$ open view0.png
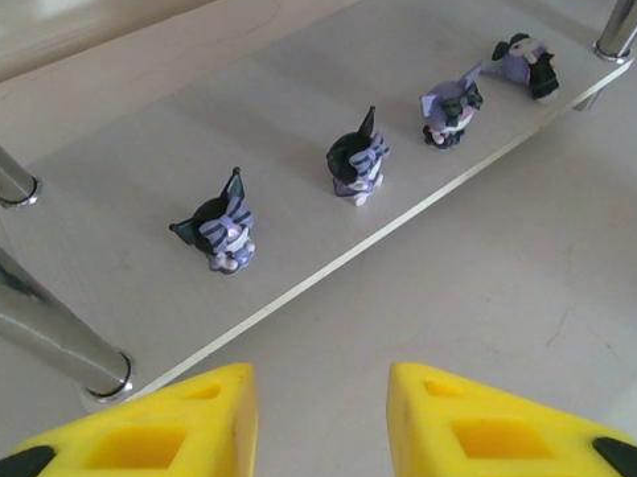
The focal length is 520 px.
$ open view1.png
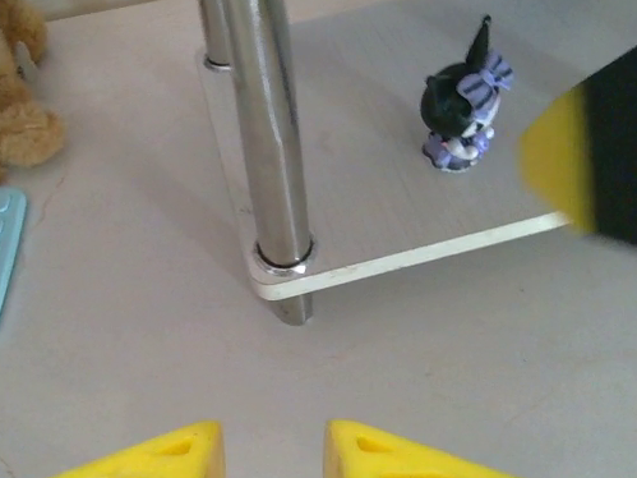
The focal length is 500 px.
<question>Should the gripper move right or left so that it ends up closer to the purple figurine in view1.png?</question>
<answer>Right.</answer>
